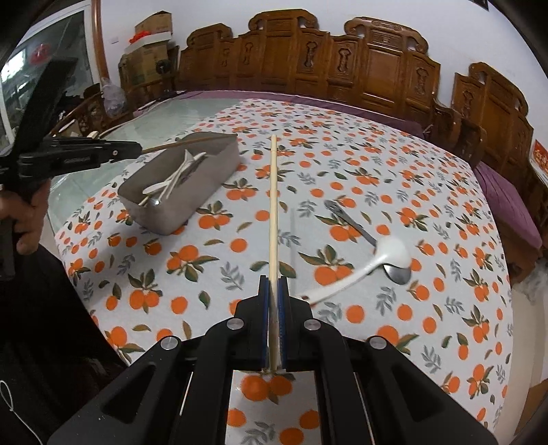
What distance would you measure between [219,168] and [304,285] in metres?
0.219

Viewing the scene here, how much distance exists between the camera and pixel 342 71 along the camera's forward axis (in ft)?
3.142

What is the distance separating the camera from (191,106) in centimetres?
72.7

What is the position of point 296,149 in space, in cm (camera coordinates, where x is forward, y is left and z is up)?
(41.3, -5.0, 16.9)

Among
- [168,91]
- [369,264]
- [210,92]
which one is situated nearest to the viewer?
[369,264]

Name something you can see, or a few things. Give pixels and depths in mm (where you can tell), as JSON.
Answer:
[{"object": "pale chopstick", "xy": [273, 205], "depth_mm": 157}, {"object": "cloth", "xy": [376, 178], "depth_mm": 348}, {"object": "dark sleeve", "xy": [51, 325]}]

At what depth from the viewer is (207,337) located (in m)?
0.069

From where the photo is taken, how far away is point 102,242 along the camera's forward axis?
0.261m

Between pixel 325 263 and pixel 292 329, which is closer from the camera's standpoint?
pixel 292 329

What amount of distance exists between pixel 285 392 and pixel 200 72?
206.7 centimetres

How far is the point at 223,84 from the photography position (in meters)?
1.355

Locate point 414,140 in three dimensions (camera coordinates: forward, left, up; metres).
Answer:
(0.493, -0.431, 0.276)

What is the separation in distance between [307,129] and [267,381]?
1.715 feet

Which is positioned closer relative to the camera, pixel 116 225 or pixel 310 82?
pixel 116 225

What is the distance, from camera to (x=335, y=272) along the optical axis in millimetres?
229

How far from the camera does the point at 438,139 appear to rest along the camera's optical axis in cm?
61.6

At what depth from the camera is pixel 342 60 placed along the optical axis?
914 mm

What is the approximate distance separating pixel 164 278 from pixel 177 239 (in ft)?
0.200
